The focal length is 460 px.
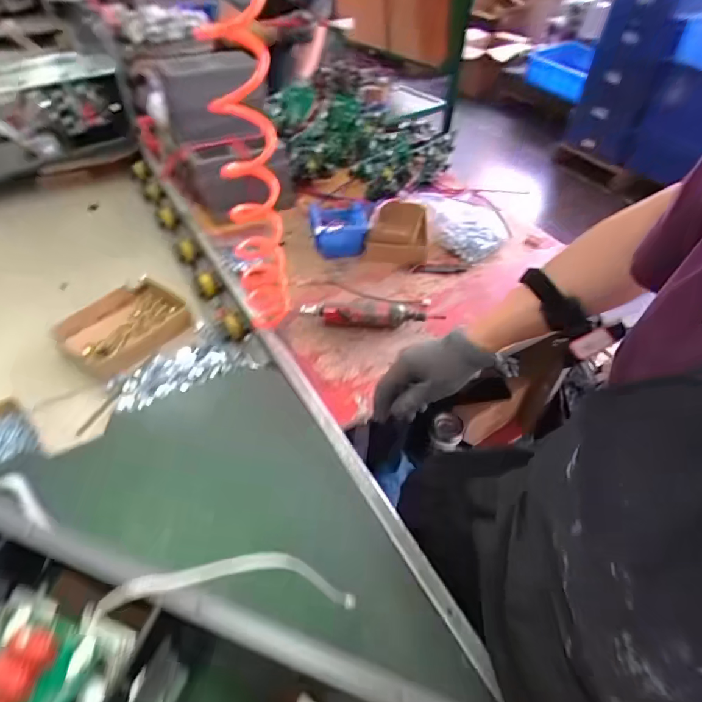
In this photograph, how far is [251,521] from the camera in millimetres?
576

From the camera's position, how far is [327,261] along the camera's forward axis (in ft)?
3.25

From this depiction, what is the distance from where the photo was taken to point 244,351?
33.84 inches

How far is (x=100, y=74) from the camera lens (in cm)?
129.9

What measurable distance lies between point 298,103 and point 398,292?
987 mm

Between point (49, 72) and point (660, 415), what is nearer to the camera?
point (660, 415)

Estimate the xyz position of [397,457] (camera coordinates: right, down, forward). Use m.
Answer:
(0.110, 0.254, 1.099)

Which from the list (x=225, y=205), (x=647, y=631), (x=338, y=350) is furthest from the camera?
(x=225, y=205)

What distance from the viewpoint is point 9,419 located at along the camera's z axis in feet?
2.36

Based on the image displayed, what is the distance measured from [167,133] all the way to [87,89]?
1.198 ft

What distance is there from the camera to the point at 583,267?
0.46 meters

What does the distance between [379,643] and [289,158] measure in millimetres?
1019

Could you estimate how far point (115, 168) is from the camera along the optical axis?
1.35 m

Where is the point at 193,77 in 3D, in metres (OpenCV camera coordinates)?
(-0.360, -0.625, 1.049)

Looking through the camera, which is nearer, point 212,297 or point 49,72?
point 212,297

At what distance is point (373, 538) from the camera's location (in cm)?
58.0

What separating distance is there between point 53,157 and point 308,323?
98.4cm

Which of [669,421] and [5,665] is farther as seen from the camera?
[5,665]

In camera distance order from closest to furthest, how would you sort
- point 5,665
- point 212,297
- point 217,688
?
point 5,665 < point 217,688 < point 212,297

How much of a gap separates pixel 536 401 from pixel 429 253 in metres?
0.50

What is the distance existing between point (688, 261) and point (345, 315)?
609 mm

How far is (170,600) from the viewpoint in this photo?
0.31 m

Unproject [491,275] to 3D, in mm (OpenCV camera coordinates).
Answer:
(302, -163, 989)
